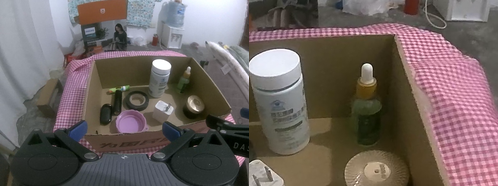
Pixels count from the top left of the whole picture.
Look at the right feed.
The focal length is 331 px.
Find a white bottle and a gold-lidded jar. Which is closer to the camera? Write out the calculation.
White bottle: at (279, 99), depth ≈ 30.1 cm
Gold-lidded jar: at (376, 183), depth ≈ 27.1 cm
Compare the depths: 27.1 < 30.1
Closer to the camera: gold-lidded jar
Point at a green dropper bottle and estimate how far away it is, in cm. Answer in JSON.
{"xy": [367, 108], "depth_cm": 32.6}
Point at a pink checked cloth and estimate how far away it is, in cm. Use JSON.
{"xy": [476, 157], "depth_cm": 34.1}
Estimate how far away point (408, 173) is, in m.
0.279
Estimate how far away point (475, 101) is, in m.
0.405
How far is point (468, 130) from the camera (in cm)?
36.5
